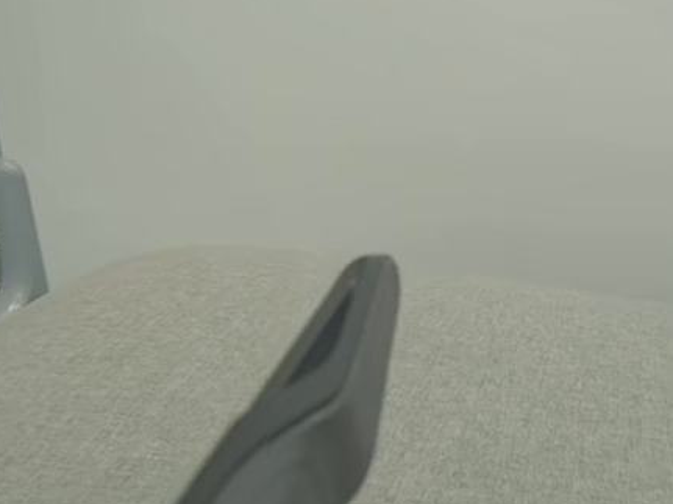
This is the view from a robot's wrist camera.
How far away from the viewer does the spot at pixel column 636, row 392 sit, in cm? About 32.8 centimeters.
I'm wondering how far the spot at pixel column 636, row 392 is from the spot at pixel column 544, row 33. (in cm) About 40.6 centimeters.
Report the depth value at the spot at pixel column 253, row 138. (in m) About 0.809 meters.
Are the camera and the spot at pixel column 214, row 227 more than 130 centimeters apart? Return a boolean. False
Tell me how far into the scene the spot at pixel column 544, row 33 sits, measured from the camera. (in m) About 0.640 meters.
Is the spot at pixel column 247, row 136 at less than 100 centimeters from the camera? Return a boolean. True
